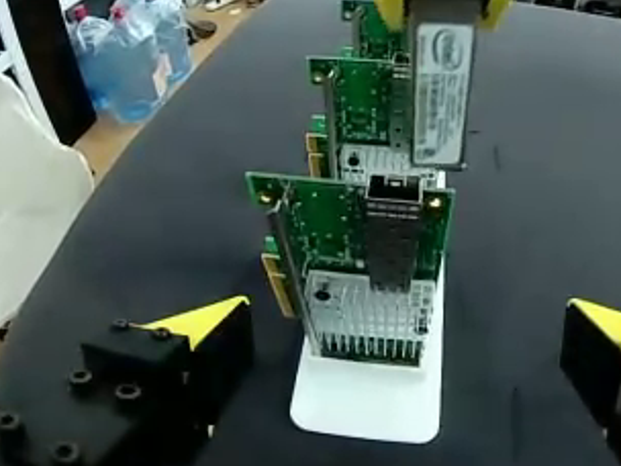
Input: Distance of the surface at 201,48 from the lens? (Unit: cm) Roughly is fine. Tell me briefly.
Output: Seen from the camera, the surface at 201,48 lies at a depth of 221 cm.
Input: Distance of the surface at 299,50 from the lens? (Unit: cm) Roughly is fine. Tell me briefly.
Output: Seen from the camera, the surface at 299,50 lies at a depth of 49 cm.
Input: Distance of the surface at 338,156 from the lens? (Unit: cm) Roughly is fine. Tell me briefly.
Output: Seen from the camera, the surface at 338,156 lies at a depth of 21 cm.
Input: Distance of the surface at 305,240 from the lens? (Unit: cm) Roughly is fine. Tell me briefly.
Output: Seen from the camera, the surface at 305,240 lies at a depth of 15 cm.
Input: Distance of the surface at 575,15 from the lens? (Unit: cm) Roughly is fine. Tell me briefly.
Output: Seen from the camera, the surface at 575,15 lies at a depth of 52 cm.
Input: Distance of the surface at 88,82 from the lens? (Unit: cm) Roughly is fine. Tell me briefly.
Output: Seen from the camera, the surface at 88,82 lies at a depth of 171 cm.
